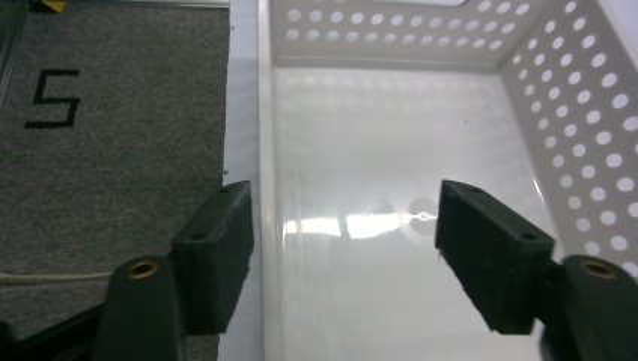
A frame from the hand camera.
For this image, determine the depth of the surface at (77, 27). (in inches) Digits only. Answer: 40
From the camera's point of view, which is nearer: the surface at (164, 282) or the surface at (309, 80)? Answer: surface at (164, 282)
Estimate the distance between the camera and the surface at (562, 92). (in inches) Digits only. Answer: 9
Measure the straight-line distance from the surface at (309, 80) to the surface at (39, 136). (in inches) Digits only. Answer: 38
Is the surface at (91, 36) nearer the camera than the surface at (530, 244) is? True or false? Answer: False.
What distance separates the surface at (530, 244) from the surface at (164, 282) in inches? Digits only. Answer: 3
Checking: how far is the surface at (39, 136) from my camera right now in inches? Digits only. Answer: 34
